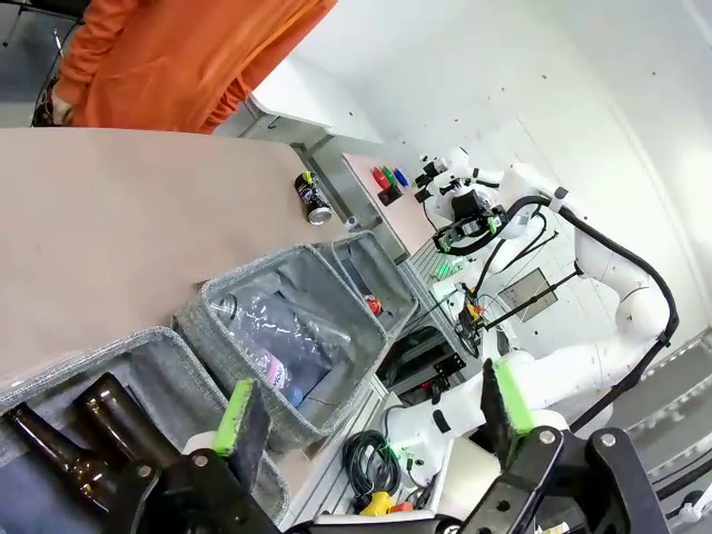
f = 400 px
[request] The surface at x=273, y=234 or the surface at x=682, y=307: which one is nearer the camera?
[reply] The surface at x=273, y=234.
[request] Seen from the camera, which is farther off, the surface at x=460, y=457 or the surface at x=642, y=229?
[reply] The surface at x=642, y=229.
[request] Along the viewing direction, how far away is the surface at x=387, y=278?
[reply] 1.00m.
